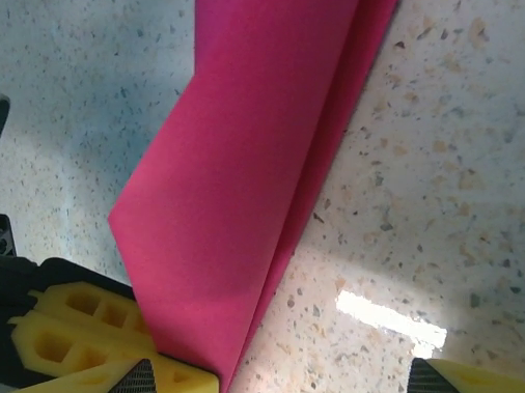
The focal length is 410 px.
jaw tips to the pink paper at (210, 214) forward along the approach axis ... 24 millimetres
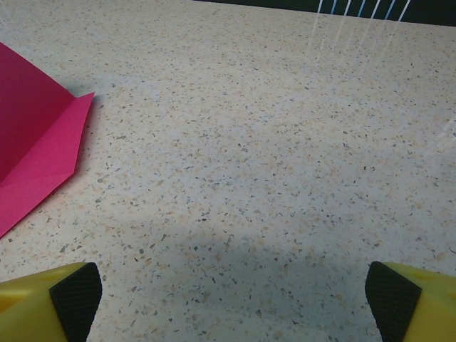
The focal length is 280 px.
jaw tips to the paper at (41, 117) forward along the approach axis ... 150 millimetres
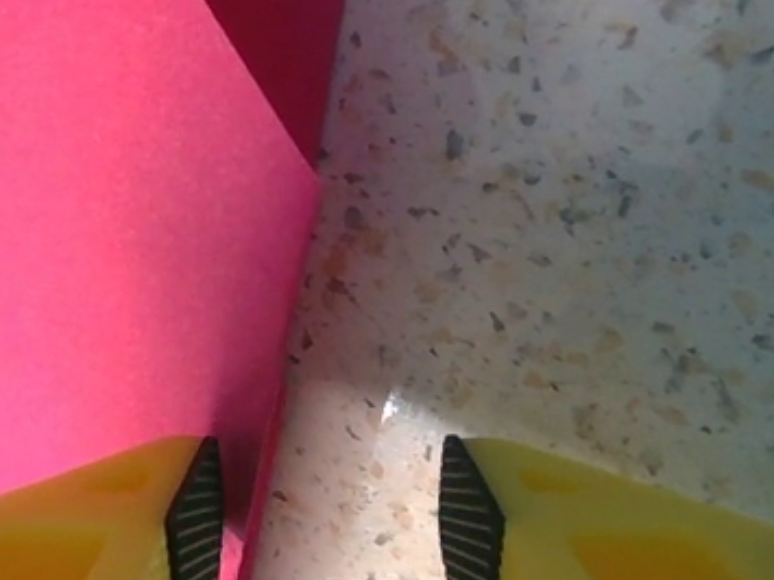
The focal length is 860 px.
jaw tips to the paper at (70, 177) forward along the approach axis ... 40 millimetres
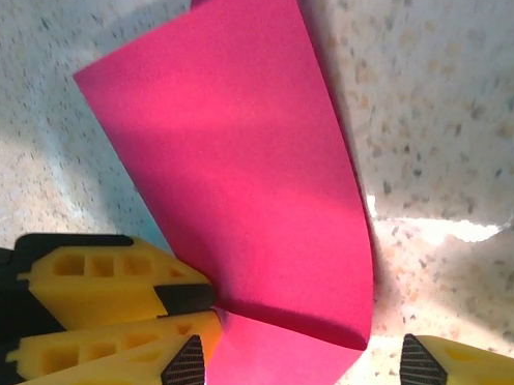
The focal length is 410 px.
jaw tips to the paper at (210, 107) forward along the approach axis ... 50 millimetres
